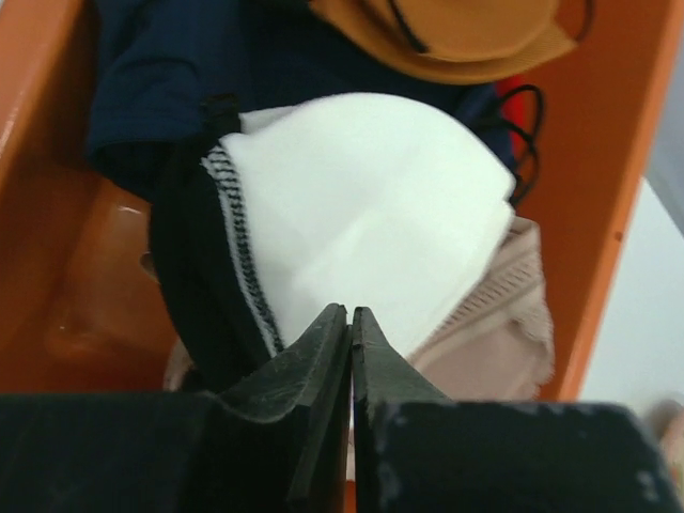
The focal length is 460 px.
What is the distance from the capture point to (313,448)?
7.1 centimetres

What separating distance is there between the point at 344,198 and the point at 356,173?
11 millimetres

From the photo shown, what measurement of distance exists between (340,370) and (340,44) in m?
0.180

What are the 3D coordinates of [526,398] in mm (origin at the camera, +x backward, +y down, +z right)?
(-230, 73, 95)

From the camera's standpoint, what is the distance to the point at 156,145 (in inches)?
5.80

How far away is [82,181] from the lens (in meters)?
0.202

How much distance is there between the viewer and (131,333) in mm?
245

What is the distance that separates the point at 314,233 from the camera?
6.70 inches

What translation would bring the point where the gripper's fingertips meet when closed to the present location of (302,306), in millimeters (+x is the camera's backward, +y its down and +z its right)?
(-23, 0, -17)

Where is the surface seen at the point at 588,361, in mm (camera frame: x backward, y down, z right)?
(-248, 59, 137)

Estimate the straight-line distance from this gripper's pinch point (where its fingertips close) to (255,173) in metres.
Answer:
0.056

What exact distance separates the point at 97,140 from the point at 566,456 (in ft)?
0.486

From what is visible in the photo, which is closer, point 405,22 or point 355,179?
point 355,179

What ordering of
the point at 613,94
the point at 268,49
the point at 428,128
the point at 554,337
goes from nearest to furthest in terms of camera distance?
the point at 428,128 → the point at 268,49 → the point at 554,337 → the point at 613,94

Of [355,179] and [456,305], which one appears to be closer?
[355,179]

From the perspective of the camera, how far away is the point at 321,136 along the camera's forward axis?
0.166m

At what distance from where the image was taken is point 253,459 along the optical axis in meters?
0.047

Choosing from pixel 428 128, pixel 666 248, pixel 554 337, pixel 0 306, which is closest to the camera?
pixel 0 306

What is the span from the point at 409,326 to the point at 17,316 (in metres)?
0.151

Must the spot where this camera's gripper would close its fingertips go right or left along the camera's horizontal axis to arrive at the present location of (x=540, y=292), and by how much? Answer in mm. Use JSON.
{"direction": "right", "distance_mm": 95}

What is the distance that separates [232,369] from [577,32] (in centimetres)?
29.2

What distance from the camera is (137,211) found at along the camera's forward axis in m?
0.244

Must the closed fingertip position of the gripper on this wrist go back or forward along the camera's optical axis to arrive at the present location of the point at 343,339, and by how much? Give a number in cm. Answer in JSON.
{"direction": "back", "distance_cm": 2.7}

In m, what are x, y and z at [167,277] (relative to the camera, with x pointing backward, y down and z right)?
(-0.155, 0.007, -0.057)

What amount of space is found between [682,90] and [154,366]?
1.455 ft

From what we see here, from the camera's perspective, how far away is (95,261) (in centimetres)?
23.7
